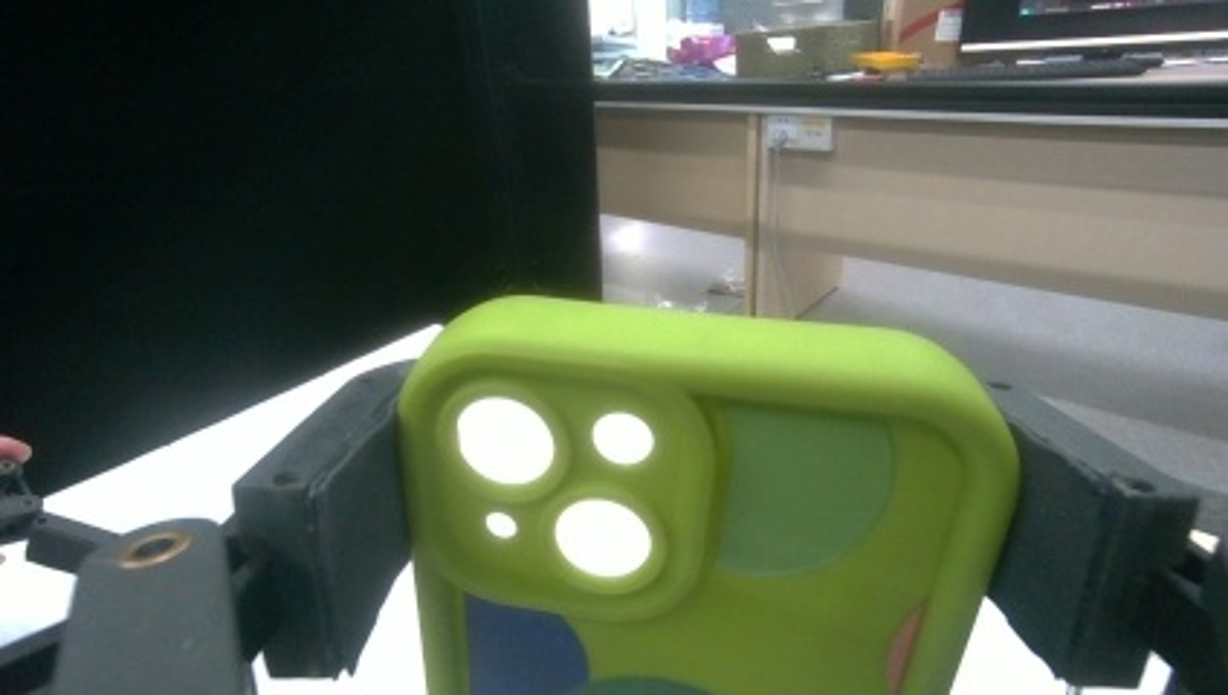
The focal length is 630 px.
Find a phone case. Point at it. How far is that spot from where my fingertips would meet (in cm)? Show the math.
Where the fingertips would meet: pixel (663, 385), depth ~ 11.2 cm
Phone case: pixel (711, 487), depth ~ 7.9 cm
Ahead = object depth - fingertip depth = 7.9 - 11.2 = -3.3 cm
Right of the fingertips ~ 0.3 cm
Down from the fingertips ~ 1.1 cm
Total distance = sqrt(ahead**2 + right**2 + down**2) = sqrt((-3.3)**2 + 0.3**2 + 1.1**2) = 3.5 cm
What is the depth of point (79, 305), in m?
1.02
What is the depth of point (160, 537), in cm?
6.2
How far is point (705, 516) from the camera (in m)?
0.08
